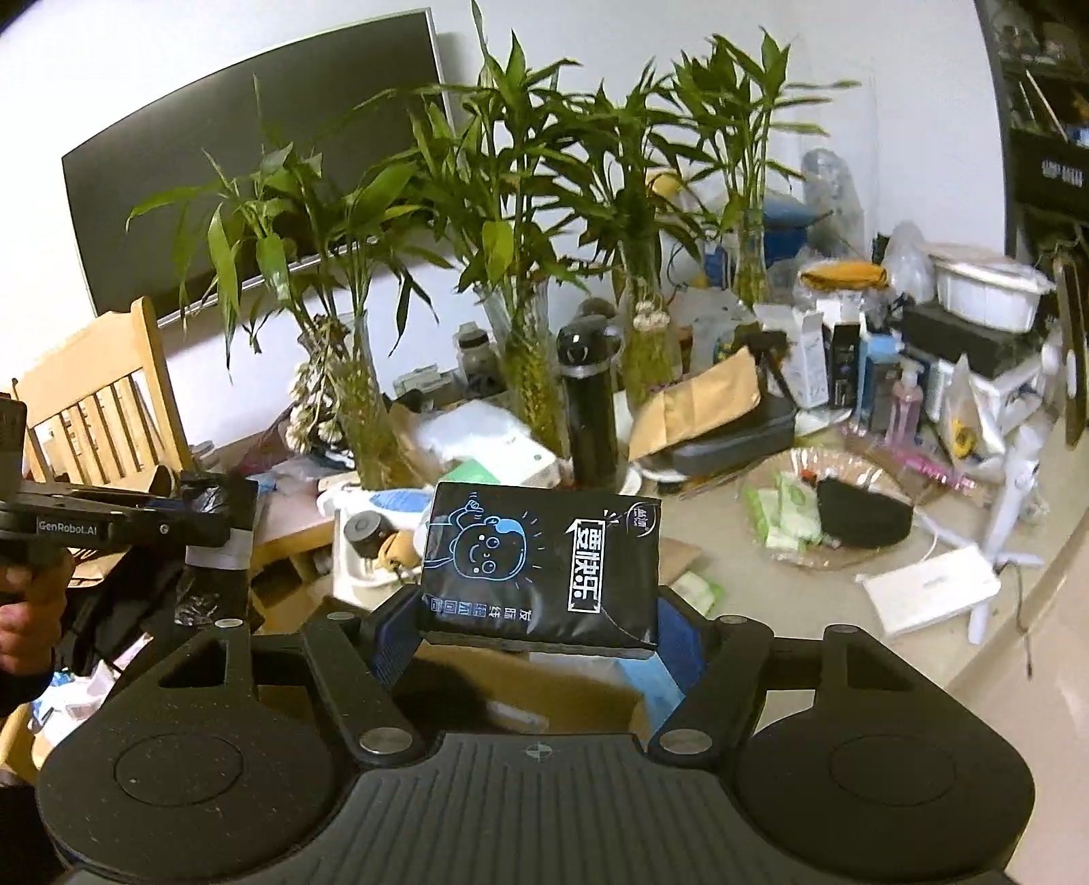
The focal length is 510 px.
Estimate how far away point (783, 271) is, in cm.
114.8
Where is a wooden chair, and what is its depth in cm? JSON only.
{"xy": [103, 402], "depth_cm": 64.1}
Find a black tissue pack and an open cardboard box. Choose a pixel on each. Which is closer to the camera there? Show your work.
Black tissue pack: pixel (538, 559), depth ≈ 12.8 cm
Open cardboard box: pixel (518, 681), depth ≈ 30.1 cm
Compare the depths: 12.8 < 30.1
Closer to the camera: black tissue pack
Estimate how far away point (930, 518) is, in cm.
52.4
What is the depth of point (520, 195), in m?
0.577
